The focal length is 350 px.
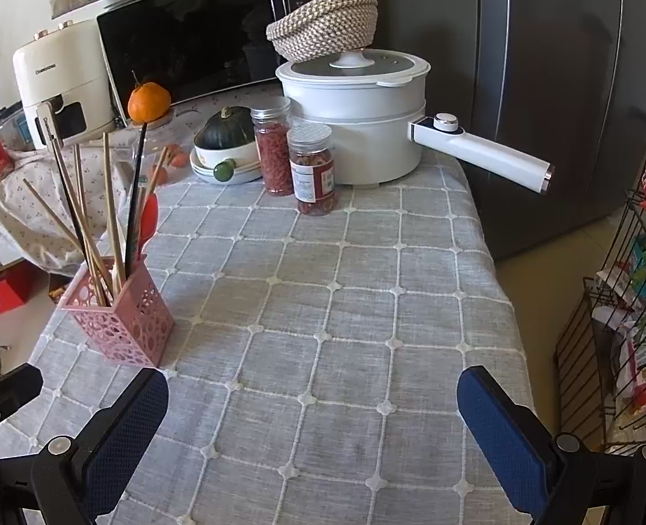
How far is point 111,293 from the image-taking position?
31.9cm

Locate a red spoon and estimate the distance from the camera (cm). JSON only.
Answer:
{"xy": [148, 221], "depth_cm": 28.8}

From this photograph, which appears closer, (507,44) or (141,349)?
(141,349)

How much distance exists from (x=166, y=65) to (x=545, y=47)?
2.269 feet

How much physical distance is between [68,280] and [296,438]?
2.501 ft

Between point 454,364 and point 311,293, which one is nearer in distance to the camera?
point 454,364

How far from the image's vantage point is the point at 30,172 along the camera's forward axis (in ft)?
1.871

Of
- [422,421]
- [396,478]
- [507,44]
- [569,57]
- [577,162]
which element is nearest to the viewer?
[396,478]

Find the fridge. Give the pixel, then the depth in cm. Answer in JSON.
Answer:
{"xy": [567, 43], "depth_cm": 42.2}

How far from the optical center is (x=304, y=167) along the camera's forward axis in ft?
1.418

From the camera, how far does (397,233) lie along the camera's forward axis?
1.458 ft

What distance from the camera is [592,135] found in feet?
1.972

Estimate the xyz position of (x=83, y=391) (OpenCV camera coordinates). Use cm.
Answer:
(-26.6, 14.2, 30.1)

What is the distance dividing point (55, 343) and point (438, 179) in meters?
0.611

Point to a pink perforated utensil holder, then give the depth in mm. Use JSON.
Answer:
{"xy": [123, 320], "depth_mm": 271}

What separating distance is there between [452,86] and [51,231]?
92.4 cm

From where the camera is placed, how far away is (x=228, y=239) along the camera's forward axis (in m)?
0.465

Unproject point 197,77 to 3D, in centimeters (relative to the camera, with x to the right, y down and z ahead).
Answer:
(-24.5, -36.7, 58.7)

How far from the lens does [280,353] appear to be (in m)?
0.333

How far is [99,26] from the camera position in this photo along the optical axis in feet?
1.419
